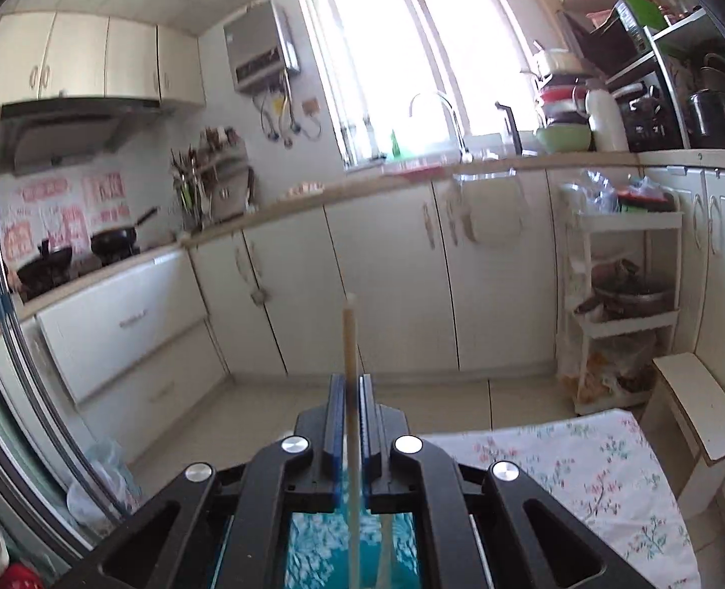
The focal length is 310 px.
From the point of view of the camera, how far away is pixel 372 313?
43.41 inches

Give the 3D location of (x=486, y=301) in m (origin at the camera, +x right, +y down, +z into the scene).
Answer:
(0.408, 0.021, 0.962)

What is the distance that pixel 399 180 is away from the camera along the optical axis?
0.921 meters

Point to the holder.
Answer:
[312,551]

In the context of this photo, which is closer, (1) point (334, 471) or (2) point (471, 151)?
(1) point (334, 471)

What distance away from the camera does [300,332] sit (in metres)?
1.225

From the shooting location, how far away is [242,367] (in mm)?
1406

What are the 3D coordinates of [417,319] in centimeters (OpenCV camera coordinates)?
(18.9, 8.7, 106.1)

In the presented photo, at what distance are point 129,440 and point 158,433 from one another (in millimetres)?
151

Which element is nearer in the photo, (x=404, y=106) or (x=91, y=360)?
(x=91, y=360)

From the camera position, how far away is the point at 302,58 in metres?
1.305

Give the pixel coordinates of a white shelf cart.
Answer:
(624, 295)

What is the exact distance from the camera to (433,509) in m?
0.054

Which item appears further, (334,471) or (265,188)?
(265,188)

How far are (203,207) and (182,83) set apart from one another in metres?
0.847

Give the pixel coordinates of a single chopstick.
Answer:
(350, 335)

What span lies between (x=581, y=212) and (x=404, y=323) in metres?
0.691

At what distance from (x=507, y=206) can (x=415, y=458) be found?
0.808m

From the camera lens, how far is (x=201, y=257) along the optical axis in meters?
1.238

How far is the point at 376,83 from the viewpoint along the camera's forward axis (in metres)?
1.334
